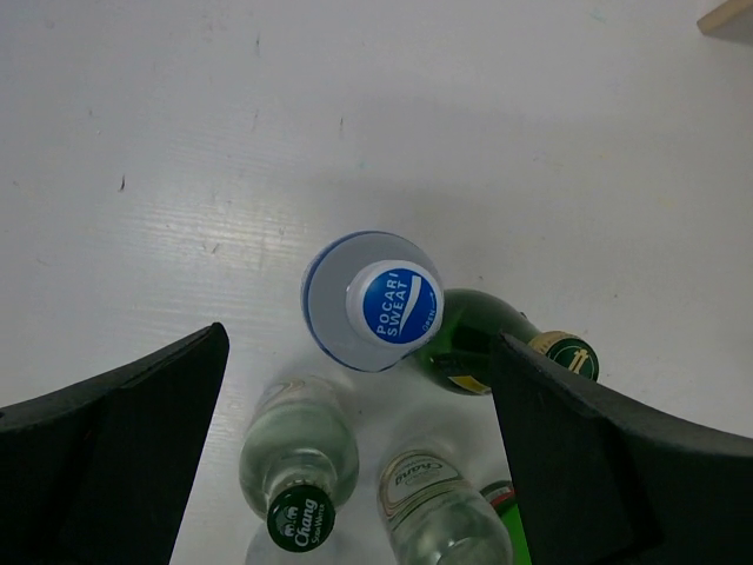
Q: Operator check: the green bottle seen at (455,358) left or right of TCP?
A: Right
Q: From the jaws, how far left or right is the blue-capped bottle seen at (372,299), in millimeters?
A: 5mm to the right
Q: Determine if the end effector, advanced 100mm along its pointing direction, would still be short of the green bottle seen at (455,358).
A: No
